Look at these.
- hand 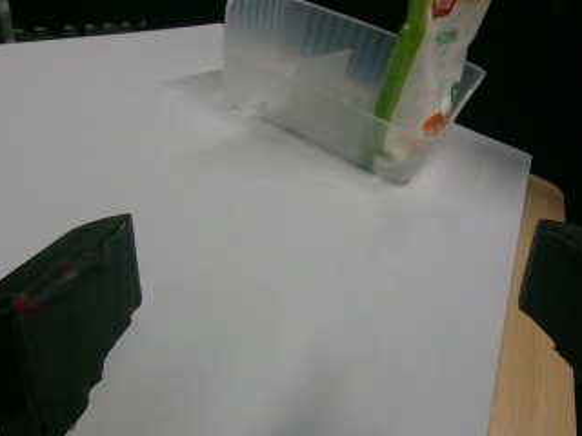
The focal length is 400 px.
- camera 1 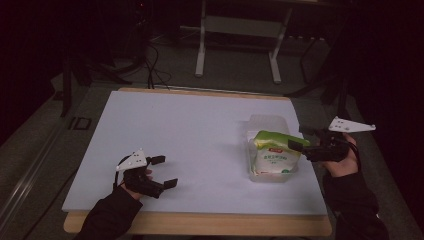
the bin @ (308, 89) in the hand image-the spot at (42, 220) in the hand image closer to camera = the spot at (42, 220) in the hand image
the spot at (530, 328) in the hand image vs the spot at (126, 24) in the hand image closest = the spot at (530, 328) in the hand image
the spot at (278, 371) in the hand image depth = 184 mm
